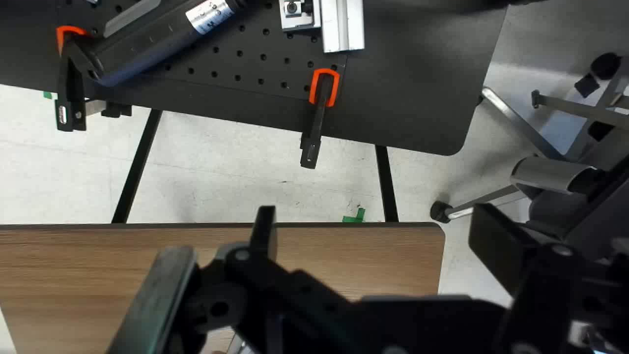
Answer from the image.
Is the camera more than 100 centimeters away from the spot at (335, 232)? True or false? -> False.
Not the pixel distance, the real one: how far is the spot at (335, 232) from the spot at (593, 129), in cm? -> About 89.4 centimeters.
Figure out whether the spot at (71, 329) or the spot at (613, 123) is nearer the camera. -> The spot at (71, 329).
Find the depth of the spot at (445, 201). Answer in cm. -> About 129.9 centimeters.
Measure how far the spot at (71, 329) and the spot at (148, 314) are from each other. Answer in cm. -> About 59.9 centimeters.
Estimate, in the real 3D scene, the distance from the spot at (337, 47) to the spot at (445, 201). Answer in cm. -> About 104.3 centimeters.
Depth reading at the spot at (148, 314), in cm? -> About 8.7 centimeters.
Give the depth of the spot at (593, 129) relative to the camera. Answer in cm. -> About 96.8 centimeters.
